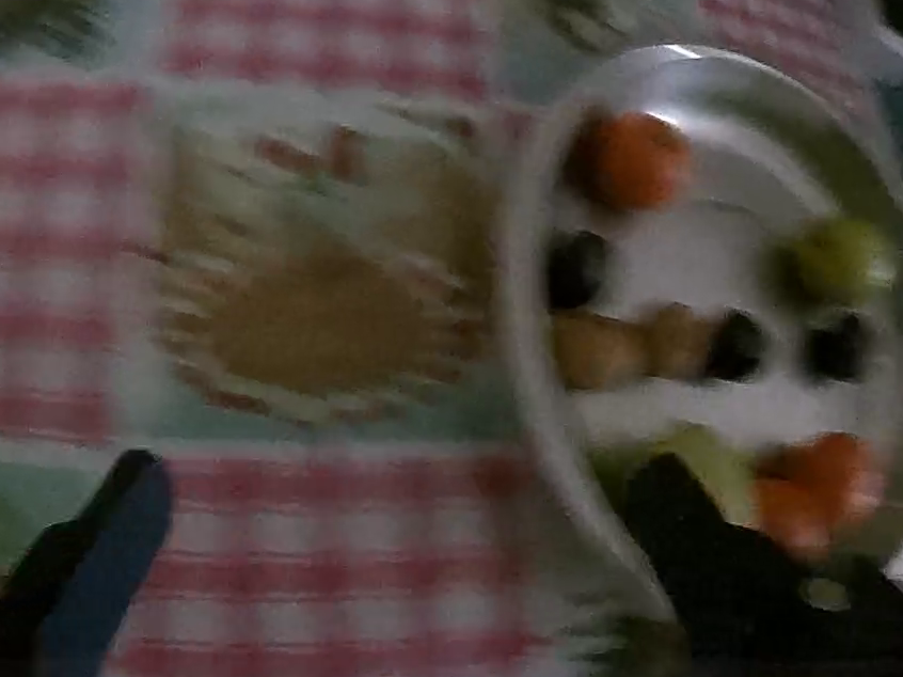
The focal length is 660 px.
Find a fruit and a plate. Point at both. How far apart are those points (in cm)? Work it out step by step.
Fruit: pixel (576, 267), depth ≈ 20.2 cm
Plate: pixel (772, 166), depth ≈ 26.0 cm
Offset across the image ≈ 12.3 cm
Depth offset = 26.0 - 20.2 = 5.8 cm
Total distance = √(offset across the image² + depth offset²) = √(12.3² + 5.8²) = 13.6 cm
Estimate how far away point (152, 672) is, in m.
0.149
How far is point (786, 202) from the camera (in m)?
0.258
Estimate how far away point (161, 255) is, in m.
0.194
